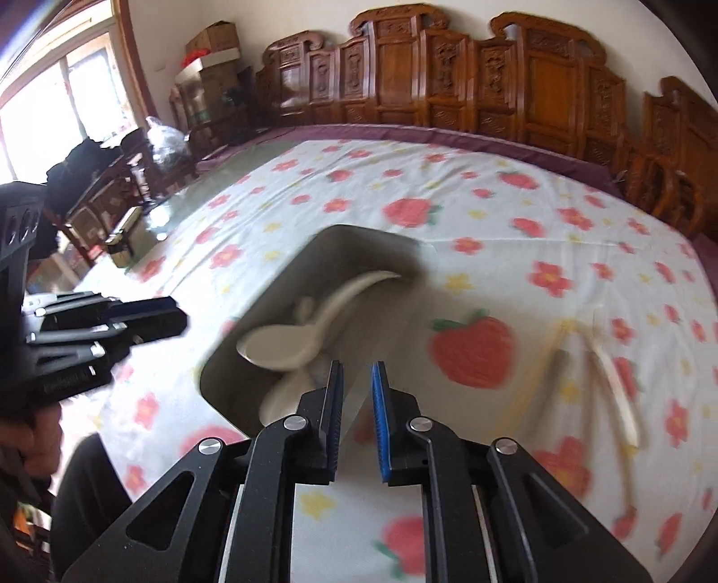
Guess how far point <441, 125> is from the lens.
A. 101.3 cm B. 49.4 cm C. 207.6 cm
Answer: A
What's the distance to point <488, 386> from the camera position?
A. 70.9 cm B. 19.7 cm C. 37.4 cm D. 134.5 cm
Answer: B
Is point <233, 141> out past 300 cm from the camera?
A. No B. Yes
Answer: A
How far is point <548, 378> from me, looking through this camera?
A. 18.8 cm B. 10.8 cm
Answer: A
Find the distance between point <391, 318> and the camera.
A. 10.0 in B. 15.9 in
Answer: A
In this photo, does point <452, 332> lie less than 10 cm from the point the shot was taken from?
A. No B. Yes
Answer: A
